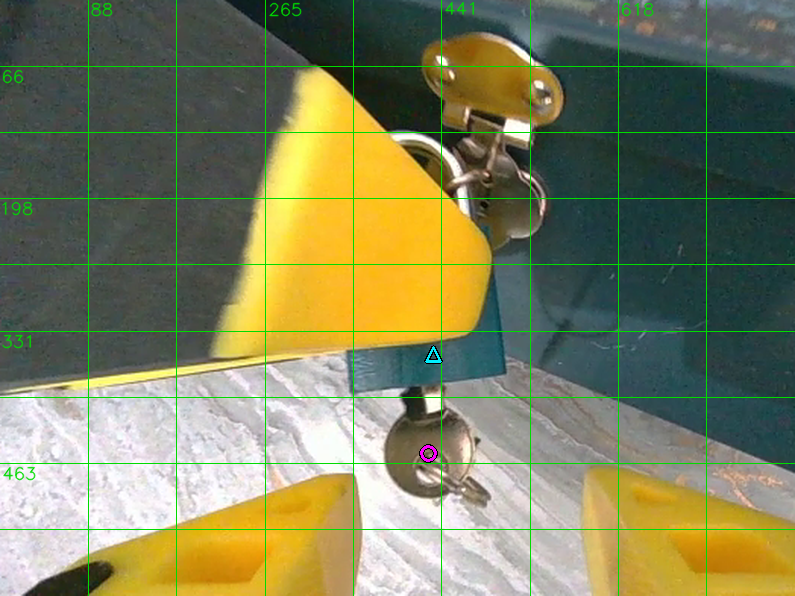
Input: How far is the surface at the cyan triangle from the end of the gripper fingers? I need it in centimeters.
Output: 2.4cm
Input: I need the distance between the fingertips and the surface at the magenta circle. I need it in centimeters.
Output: 1.0cm
